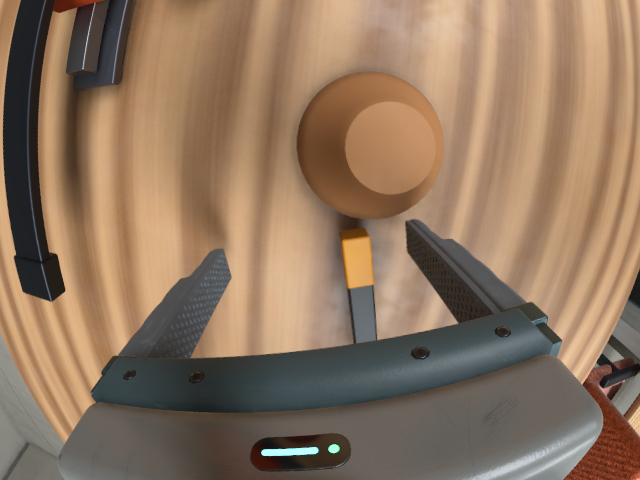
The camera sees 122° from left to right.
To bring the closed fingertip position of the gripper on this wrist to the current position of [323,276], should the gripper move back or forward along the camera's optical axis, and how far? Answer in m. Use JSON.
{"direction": "forward", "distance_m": 0.036}

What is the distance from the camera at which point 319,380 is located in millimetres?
65

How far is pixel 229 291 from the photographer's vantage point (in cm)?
24.8

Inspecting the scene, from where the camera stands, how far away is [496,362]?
58 millimetres

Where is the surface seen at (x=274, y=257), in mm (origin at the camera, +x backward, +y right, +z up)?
(-238, -36, -14)

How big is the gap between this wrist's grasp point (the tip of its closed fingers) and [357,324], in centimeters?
7.5

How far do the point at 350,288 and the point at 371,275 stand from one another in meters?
0.019

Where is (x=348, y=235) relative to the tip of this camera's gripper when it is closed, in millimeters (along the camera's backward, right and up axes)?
(-9, 24, 10)

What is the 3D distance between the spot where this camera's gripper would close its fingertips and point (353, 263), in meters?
0.030

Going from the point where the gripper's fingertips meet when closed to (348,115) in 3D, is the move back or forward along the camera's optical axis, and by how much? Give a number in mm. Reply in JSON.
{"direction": "back", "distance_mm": 53}

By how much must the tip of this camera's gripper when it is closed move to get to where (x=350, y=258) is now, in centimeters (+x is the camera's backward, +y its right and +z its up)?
(-0.7, 2.5, -0.6)

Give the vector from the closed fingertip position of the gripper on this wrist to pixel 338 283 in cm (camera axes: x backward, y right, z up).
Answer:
(-3.9, 1.8, -2.9)

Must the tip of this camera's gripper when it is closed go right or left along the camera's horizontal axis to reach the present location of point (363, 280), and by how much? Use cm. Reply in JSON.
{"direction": "right", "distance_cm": 3.5}

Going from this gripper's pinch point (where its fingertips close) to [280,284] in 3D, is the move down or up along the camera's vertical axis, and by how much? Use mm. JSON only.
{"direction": "down", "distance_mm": 30}

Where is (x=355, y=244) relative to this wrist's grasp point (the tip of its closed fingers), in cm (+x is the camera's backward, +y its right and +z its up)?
(-0.3, 2.8, 0.4)

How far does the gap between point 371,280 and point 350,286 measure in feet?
0.054

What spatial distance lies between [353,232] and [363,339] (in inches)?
3.60

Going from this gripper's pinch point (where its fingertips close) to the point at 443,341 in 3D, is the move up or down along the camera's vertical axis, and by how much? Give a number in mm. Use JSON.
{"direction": "down", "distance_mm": 19}

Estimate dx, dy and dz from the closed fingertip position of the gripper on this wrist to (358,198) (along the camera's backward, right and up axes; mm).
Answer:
(21, 27, 33)

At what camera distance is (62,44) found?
16.5cm
